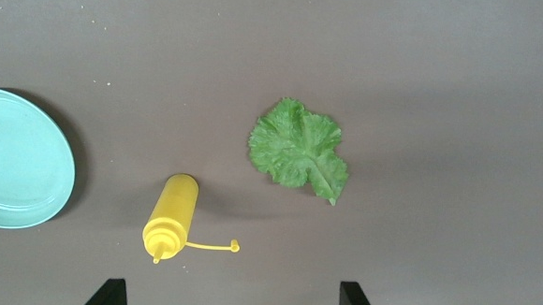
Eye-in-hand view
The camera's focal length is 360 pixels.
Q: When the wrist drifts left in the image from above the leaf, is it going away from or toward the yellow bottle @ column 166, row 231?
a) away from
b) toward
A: b) toward
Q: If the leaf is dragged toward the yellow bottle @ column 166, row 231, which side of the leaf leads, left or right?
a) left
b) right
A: a) left
